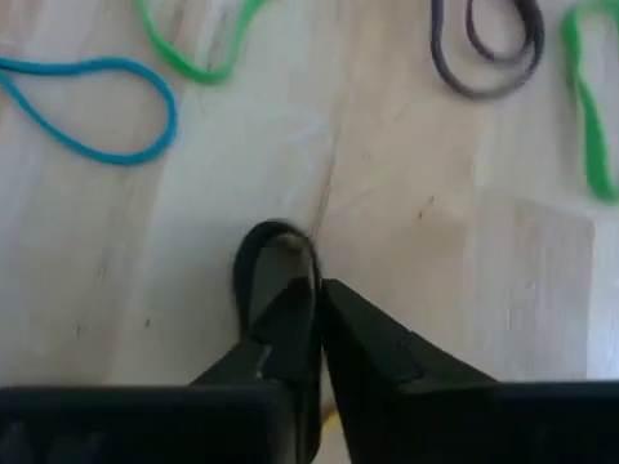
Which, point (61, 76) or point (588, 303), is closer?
point (61, 76)

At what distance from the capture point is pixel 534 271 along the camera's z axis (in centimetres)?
13.0

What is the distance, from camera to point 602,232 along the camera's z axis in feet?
0.45

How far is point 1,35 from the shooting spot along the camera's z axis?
0.11 metres

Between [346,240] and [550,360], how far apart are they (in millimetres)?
70

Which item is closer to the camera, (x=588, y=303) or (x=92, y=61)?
(x=92, y=61)

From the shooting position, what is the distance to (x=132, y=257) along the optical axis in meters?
0.11

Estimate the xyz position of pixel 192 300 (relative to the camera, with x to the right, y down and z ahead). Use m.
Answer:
(-0.031, 0.018, 0.109)

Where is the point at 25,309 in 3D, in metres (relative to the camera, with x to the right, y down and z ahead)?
(-0.071, 0.019, 0.100)

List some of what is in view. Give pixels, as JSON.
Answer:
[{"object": "small dark rubber band", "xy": [276, 259]}]

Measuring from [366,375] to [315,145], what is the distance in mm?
72

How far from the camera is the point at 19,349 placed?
9.8 centimetres

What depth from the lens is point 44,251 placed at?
0.337ft

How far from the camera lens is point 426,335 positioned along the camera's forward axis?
0.394 ft

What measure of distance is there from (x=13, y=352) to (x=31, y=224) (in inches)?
1.25

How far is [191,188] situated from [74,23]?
2.28 inches

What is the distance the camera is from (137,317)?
105 mm
